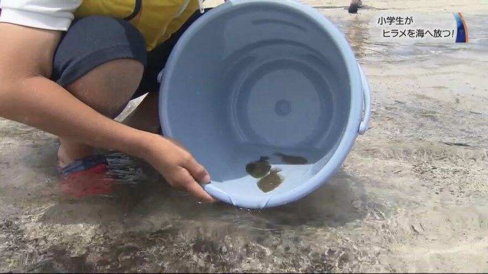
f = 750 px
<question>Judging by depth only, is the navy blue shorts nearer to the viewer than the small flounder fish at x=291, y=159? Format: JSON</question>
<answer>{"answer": true}</answer>
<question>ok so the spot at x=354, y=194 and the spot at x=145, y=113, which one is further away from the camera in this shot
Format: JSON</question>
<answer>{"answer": "spot at x=145, y=113"}</answer>
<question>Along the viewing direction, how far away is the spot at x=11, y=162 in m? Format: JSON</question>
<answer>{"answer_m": 1.57}</answer>
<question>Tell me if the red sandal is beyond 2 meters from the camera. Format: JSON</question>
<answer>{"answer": false}</answer>
